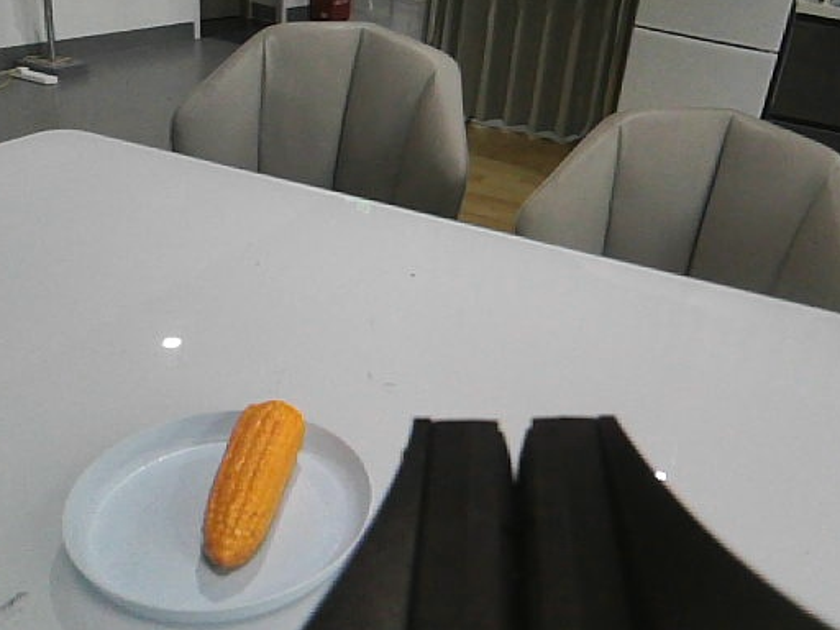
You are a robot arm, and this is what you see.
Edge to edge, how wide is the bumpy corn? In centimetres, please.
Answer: 4.2 centimeters
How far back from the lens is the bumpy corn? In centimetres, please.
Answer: 51.6 centimeters
